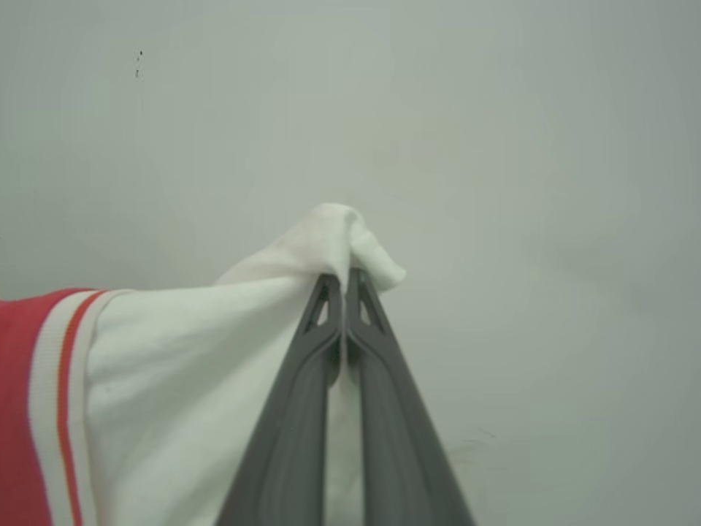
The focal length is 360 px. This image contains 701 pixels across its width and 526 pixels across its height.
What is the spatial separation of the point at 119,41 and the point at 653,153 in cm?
69.7

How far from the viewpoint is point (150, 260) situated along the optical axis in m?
0.546

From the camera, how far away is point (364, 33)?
0.427m

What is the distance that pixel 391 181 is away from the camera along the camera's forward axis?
0.480m

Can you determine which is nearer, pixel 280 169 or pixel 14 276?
pixel 280 169

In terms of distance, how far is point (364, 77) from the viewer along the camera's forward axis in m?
0.442

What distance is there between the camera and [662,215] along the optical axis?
396 mm

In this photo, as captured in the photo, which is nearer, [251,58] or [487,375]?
[251,58]

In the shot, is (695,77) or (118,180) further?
(118,180)

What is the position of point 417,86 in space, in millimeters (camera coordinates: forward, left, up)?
(428, -81, 214)

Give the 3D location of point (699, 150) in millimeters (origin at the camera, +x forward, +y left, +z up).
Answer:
(376, -379, 122)

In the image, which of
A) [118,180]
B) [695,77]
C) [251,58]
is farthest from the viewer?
[118,180]

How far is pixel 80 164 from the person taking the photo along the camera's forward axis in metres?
0.522

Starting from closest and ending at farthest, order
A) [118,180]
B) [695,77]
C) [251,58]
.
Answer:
1. [695,77]
2. [251,58]
3. [118,180]

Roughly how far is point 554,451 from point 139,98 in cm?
83.7

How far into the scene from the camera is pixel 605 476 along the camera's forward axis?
1.891 ft

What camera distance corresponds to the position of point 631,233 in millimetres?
408

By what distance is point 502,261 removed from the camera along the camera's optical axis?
0.484 m

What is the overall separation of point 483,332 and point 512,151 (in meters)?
0.261

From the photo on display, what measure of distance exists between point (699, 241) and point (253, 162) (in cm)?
55.5

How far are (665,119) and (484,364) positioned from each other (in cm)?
38.0

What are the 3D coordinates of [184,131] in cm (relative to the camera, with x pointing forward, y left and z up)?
(50.2, 23.9, 19.1)

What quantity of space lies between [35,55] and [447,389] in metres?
0.803
